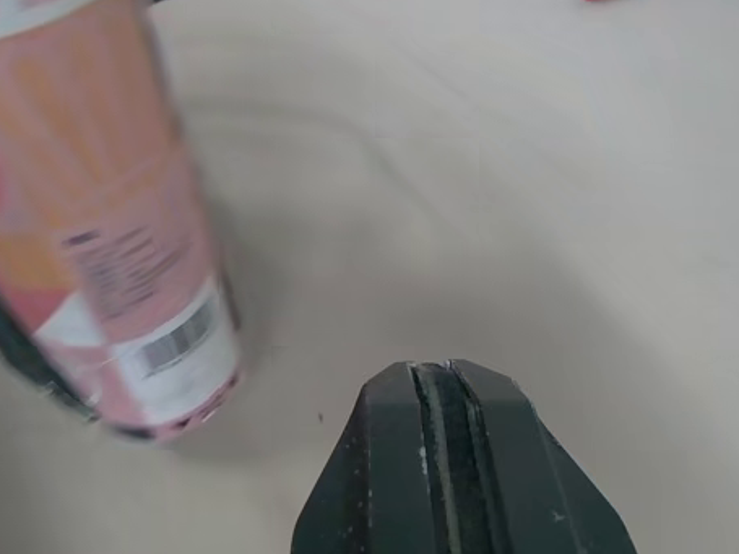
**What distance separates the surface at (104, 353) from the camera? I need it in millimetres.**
184 millimeters

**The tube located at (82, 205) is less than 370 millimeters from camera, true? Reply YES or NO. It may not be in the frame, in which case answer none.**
YES

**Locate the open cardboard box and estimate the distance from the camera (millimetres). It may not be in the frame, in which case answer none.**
none

